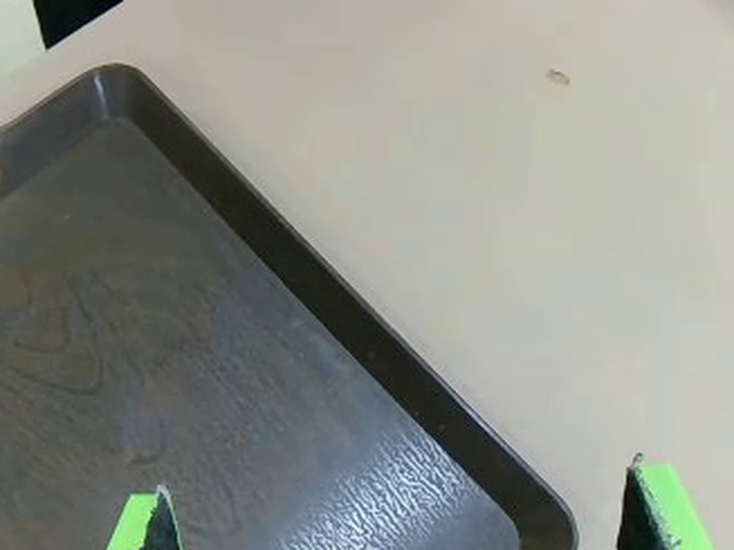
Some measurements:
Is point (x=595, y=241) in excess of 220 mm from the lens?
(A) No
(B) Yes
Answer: (B) Yes
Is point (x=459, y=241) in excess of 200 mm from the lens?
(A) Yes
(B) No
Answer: (A) Yes
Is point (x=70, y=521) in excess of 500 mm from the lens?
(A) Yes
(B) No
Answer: (B) No
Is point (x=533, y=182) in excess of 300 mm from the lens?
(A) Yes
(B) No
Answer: (A) Yes
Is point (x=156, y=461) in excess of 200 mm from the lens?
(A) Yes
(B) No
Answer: (A) Yes
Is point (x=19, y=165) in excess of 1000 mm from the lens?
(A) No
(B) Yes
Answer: (A) No
